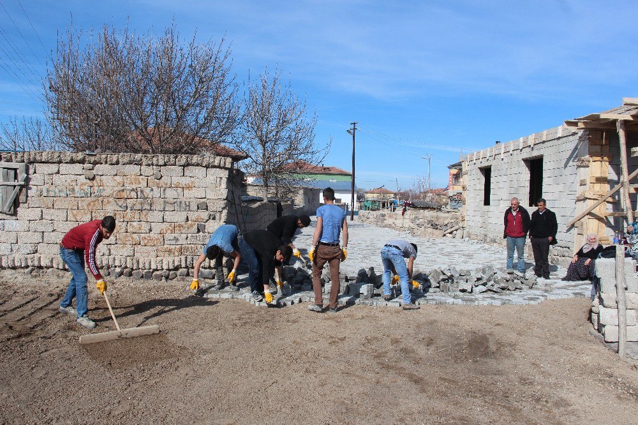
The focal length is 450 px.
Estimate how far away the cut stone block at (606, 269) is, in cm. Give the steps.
Endpoints: (594, 268), (615, 268)
Real size: about 23.5 cm
Apparent size = 615 - 594 = 21 px
Depth = focal length * real size / apparent size = 450 * 23.5 / 21 = 503.6 cm
